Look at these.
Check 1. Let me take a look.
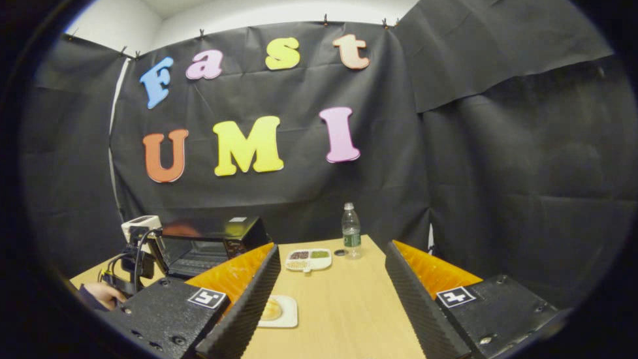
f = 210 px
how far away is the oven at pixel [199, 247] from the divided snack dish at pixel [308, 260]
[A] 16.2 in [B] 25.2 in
A
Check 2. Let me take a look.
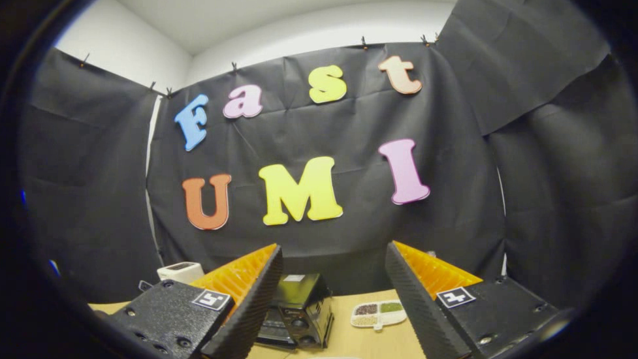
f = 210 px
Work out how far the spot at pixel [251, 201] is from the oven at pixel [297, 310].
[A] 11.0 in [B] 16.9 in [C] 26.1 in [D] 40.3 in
C
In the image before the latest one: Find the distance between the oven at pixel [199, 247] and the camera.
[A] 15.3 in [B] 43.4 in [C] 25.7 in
C
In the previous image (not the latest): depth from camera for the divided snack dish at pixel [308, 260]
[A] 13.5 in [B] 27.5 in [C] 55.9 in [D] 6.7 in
B
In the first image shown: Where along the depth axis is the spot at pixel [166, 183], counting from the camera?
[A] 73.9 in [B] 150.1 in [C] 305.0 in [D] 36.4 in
D
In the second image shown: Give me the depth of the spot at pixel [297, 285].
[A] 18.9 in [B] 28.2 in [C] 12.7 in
A
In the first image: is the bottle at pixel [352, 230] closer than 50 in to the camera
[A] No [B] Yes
B
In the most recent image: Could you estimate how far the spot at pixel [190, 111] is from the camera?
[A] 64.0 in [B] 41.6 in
B
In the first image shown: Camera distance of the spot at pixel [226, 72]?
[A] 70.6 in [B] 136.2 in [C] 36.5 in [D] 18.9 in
C
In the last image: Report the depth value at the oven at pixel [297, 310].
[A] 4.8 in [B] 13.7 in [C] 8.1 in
B
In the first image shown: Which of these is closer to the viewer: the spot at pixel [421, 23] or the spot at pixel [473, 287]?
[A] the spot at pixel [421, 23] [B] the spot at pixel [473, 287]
B
